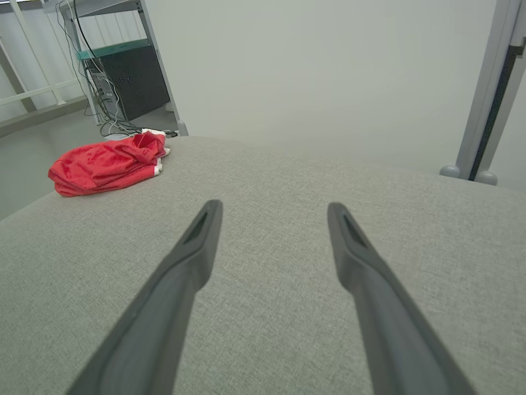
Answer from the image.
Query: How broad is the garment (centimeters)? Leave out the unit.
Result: 8.1
